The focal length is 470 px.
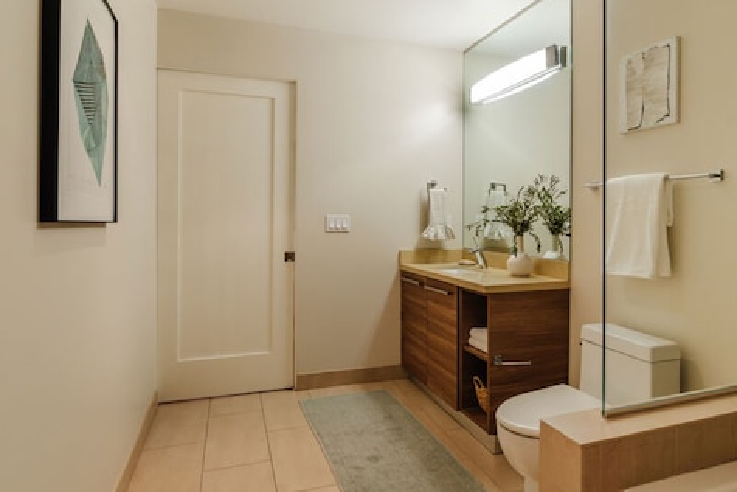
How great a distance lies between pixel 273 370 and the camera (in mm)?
3297

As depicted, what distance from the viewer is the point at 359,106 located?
3.28 m

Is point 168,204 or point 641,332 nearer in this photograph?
point 641,332

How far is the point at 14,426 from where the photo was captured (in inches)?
42.2

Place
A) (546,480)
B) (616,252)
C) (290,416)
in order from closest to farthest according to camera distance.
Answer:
(546,480) < (616,252) < (290,416)

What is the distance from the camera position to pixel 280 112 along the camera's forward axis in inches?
126

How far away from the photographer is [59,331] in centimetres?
134

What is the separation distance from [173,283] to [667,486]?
2.78 m

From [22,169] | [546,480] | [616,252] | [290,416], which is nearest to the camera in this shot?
[22,169]

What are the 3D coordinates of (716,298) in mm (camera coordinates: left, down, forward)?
(-1203, 180, 1568)

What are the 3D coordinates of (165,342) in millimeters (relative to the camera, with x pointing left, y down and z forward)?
(1282, 600, 3093)

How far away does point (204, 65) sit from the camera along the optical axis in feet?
9.87

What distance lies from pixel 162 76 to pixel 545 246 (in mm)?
2577

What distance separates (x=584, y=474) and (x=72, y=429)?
1.42 meters

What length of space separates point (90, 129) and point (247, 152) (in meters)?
1.66

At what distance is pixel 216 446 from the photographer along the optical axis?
2550 millimetres

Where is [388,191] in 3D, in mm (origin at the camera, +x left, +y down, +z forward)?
(-152, -402, 3379)

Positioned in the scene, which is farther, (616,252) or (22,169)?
(616,252)

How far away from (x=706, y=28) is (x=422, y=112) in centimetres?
209

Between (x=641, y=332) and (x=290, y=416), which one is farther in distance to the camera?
(x=290, y=416)

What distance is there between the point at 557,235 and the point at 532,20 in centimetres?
130

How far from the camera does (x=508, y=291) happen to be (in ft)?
7.69

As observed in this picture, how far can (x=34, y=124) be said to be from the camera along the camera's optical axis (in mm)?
1163
